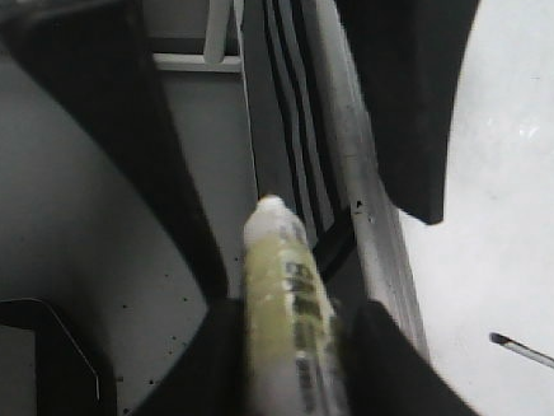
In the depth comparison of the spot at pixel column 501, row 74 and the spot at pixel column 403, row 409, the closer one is the spot at pixel column 403, row 409.
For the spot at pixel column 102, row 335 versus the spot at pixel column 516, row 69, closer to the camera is the spot at pixel column 516, row 69.
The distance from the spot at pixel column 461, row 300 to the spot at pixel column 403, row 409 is 0.17 meters.
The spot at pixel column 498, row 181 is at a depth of 0.24 meters.
